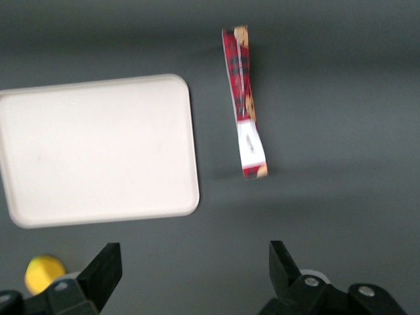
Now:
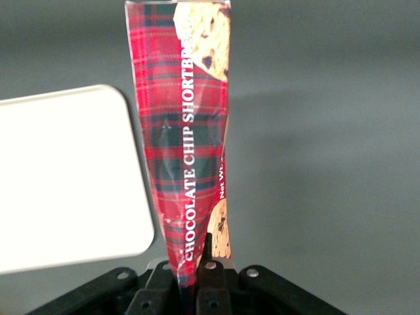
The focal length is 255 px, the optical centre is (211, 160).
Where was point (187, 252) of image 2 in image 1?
moved
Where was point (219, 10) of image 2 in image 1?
moved
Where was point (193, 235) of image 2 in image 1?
moved
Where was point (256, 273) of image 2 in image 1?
on the gripper
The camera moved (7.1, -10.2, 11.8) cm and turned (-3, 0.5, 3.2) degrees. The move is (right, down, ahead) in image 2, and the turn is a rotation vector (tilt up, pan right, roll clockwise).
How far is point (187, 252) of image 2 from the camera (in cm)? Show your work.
In image 1: it moved, so can't triangulate
Estimated depth ≈ 9.1 cm
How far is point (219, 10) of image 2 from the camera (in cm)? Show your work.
In image 1: it moved, so can't triangulate
Estimated depth ≈ 7.7 cm
